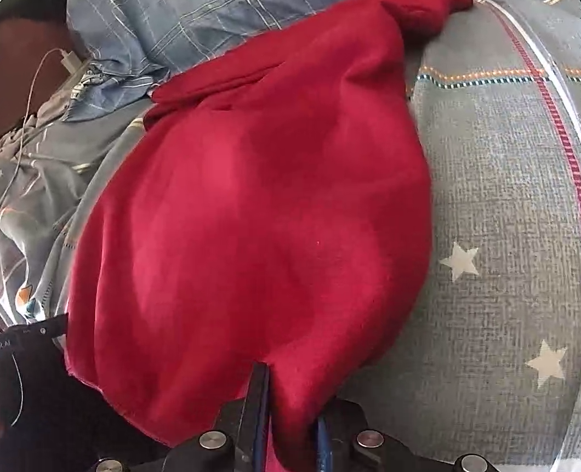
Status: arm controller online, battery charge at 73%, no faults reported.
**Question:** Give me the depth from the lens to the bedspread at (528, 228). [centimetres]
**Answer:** 11.8 centimetres

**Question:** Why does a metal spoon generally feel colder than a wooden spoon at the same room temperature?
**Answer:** Metal conducts heat away from the hand more quickly than wood does.

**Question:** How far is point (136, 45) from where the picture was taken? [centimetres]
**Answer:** 55.3 centimetres

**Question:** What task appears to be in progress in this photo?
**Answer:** Handling a red garment

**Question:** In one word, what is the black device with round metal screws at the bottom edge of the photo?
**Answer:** Gripper

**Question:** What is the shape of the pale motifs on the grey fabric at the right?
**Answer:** The pale motifs are shaped like five-pointed stars.

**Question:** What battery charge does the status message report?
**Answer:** 73%

